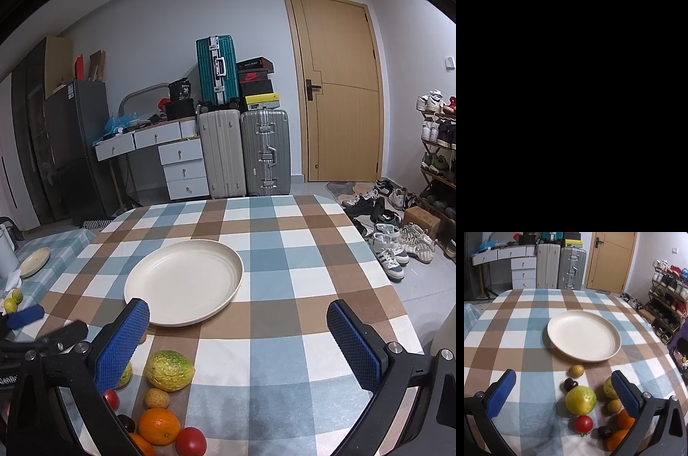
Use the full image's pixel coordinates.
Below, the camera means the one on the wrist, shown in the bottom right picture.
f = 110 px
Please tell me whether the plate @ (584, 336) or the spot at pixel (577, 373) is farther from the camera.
the plate @ (584, 336)

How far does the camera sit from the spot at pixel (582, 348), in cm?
29.1 cm

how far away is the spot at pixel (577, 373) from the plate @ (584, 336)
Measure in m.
0.132 m

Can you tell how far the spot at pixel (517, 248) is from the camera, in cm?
100.4 cm

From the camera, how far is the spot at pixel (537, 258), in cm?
121.0 cm

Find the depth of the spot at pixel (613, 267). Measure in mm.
2058 mm

